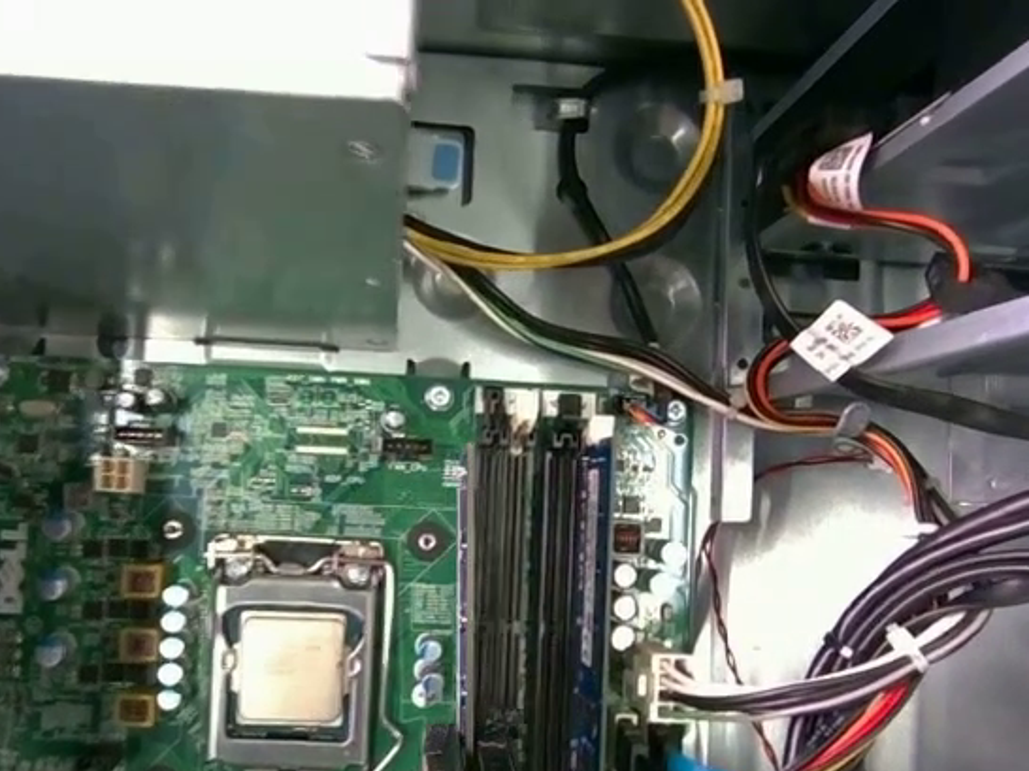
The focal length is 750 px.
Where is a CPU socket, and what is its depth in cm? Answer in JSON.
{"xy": [302, 602], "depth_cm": 21.6}
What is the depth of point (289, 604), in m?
0.216
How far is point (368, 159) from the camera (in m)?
0.101
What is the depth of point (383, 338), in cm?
21.8
